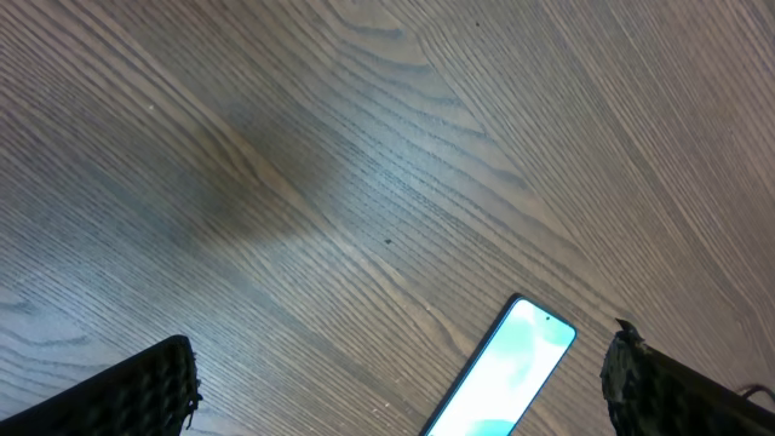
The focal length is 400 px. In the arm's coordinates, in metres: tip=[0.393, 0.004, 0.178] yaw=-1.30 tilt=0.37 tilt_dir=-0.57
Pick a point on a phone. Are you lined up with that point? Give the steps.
Phone: pixel (523, 346)
Going straight down, the gripper lands at: (312, 211)
Error right in the picture: about 0.172 m
Error up in the picture: about -0.123 m
Picture right, in the arm's axes = (cos(yaw), sin(yaw)) = (cos(-1.30), sin(-1.30)) = (0.267, -0.964)
Picture up, in the arm's axes = (-sin(yaw), cos(yaw)) = (0.964, 0.267)
Move = error right * picture right + error up * picture up = 0.172 * (0.267, -0.964) + (-0.123) * (0.964, 0.267) = (-0.073, -0.199) m
Target = tip + move = (0.393, 0.004) + (-0.073, -0.199) = (0.320, -0.195) m
Distance to move = sqrt((-0.073)^2 + (-0.199)^2) = 0.212 m
Lined up (within 0.02 m)? 0.212 >= 0.02, so no
